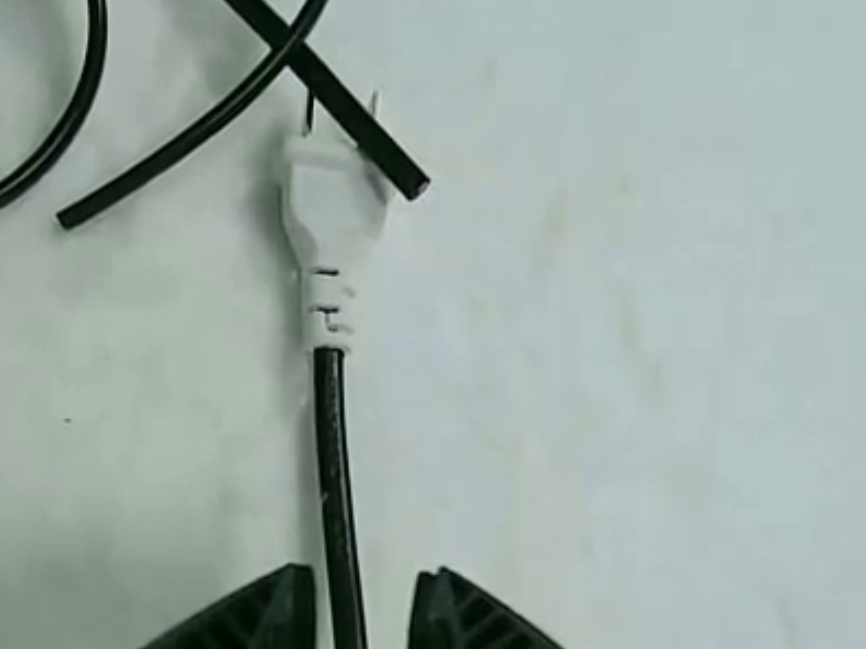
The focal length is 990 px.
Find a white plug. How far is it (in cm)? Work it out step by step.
Position in the image: (336, 196)
Opposite edges: (335, 137), (335, 347)
Span in the image = 347 - 137 = 210 px
True span: about 3.9 cm
Depth = focal length * true span / span in the image = 990 * 3.9 / 210 = 18.4 cm
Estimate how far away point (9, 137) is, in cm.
18.0
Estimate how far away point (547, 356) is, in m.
0.191
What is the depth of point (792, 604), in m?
0.186
